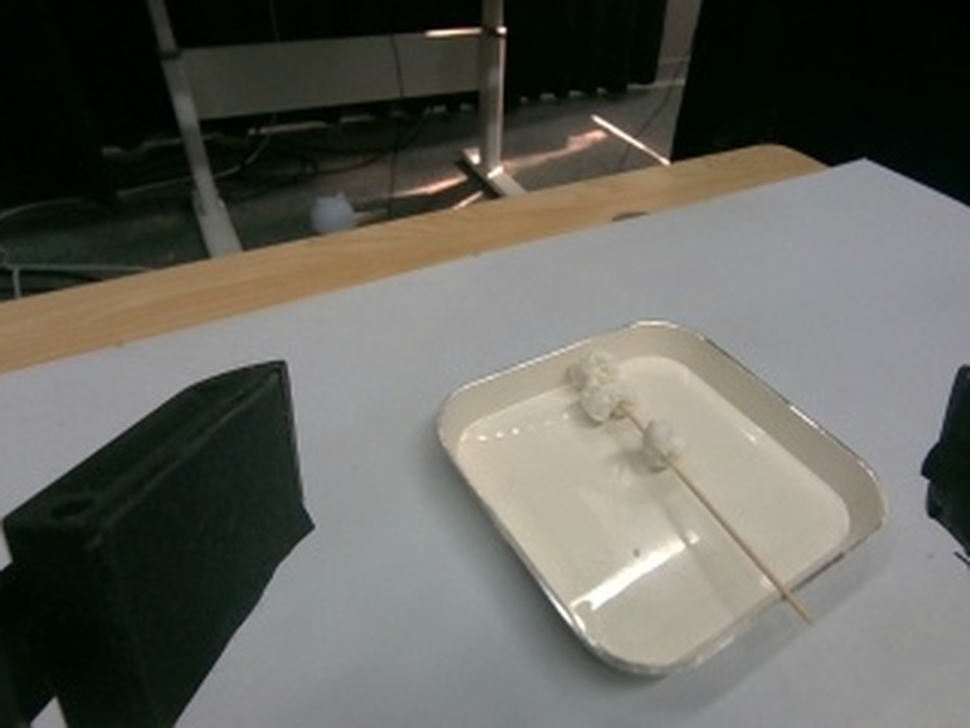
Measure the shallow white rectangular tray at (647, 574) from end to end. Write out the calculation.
Real span ≈ 14.8 cm
Edge pixels: (570, 348), (765, 607)
Span in the image = √((765 - 570)² + (607 - 348)²) = 324 px
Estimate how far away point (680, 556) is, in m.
0.258
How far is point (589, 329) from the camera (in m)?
0.368
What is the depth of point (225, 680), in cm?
21.0
